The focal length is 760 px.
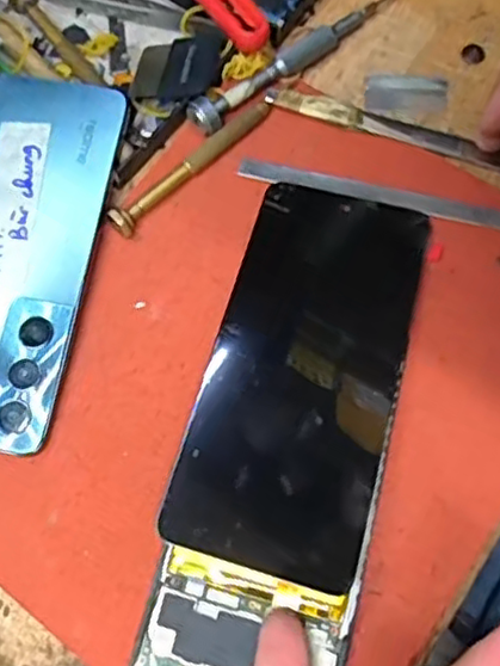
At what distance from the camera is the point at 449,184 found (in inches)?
13.31

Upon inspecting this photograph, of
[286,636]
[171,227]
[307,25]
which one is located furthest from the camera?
[307,25]

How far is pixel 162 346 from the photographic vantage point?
0.32 metres

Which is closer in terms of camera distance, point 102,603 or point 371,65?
point 102,603

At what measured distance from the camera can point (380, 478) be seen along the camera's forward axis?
0.30m

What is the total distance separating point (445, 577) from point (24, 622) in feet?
0.52

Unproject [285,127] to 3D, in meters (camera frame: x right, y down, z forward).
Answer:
(0.016, -0.095, 0.347)

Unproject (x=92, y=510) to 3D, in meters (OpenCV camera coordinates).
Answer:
(-0.062, 0.069, 0.300)

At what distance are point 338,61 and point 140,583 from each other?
0.25m

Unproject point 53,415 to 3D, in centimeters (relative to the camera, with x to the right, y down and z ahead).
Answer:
(-8.1, 3.4, 31.0)

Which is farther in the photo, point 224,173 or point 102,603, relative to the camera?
point 224,173

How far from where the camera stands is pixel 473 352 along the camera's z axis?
0.32 metres

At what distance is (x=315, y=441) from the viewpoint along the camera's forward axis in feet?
4.64

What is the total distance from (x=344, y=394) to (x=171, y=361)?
0.82 metres

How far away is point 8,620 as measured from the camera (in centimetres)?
29.4

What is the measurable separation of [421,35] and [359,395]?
29.85 inches

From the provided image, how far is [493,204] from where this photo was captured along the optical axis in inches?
13.13

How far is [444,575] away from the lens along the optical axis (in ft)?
0.96

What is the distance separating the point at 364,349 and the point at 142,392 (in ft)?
2.48

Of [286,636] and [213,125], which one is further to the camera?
[213,125]

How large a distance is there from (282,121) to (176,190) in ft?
0.19

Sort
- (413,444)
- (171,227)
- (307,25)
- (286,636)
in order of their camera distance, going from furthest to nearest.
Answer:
1. (307,25)
2. (171,227)
3. (413,444)
4. (286,636)

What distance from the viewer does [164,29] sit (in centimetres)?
36.5
